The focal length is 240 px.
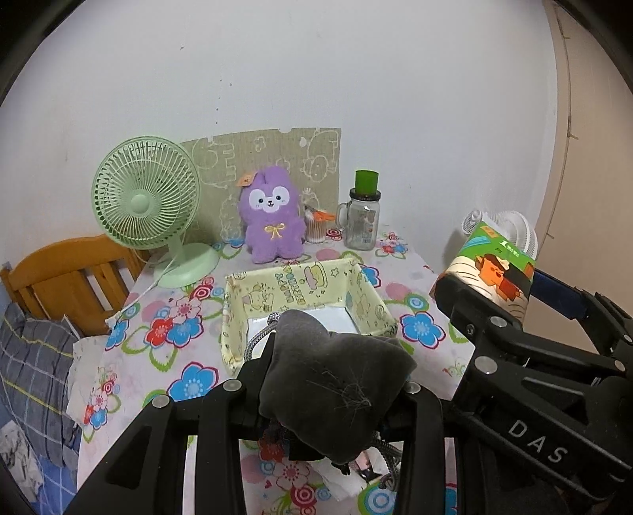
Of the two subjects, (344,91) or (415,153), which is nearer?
(344,91)

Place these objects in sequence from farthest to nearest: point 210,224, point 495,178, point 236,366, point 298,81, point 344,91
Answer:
point 495,178 → point 210,224 → point 344,91 → point 298,81 → point 236,366

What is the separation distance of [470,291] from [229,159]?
1.920 ft

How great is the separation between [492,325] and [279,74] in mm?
615

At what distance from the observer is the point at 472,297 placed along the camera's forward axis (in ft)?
0.30

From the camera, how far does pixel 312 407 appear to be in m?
0.07

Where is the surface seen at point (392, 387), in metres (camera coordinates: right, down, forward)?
(0.025, 0.037, 0.073)

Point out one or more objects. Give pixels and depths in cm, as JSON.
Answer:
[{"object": "purple plush rabbit", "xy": [272, 216], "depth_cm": 50.8}, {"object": "tablecloth", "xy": [190, 317], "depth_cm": 40.0}, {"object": "dark grey cloth", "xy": [332, 376], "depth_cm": 7.5}]

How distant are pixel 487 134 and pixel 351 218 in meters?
0.63

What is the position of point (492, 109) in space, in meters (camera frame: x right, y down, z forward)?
(0.606, -0.586, 0.530)

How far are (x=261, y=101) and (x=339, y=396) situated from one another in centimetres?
59.9

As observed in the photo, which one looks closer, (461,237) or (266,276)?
(266,276)

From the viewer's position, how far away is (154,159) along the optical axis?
0.29 m

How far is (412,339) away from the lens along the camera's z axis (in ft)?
1.20

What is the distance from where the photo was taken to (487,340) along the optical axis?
6.7 cm

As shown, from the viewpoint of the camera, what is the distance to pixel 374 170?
613 mm

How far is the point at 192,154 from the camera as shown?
478 millimetres

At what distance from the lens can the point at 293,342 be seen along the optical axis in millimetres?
89
